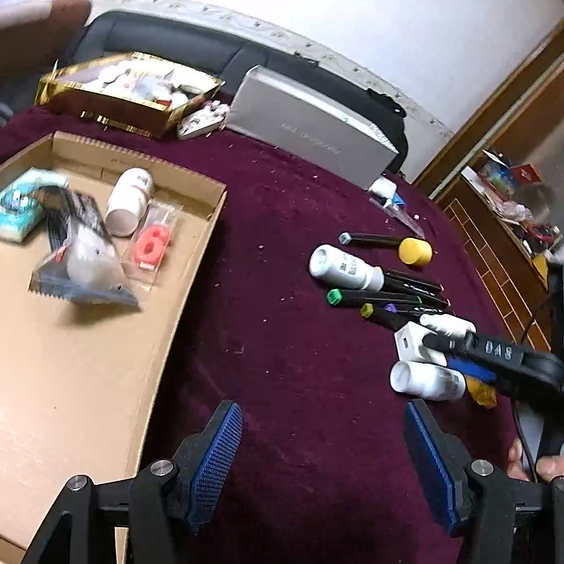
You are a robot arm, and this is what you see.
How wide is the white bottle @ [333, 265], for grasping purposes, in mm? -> 34 mm
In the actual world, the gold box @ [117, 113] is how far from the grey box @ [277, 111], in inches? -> 9.5 in
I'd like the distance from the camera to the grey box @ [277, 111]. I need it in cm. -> 38.9 cm
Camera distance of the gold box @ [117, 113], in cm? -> 25.0 cm
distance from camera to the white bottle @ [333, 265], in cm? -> 28.3 cm
